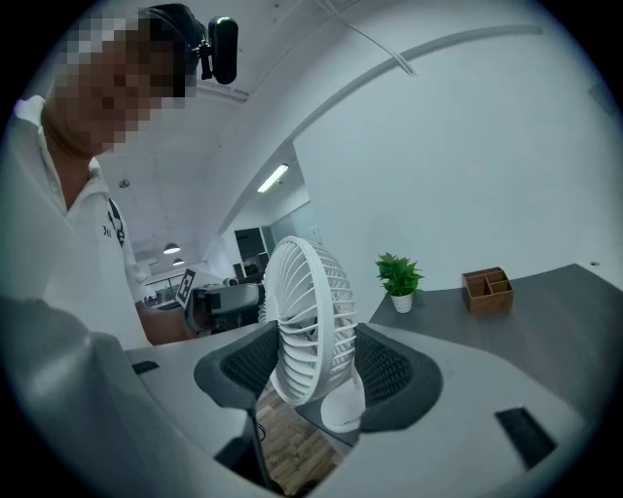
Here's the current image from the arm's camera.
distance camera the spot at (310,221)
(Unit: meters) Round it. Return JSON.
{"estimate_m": 3.6}
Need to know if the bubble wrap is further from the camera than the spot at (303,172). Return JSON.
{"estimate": null}
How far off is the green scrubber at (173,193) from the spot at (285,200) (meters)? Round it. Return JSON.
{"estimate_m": null}
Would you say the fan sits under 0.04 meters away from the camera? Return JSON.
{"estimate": false}
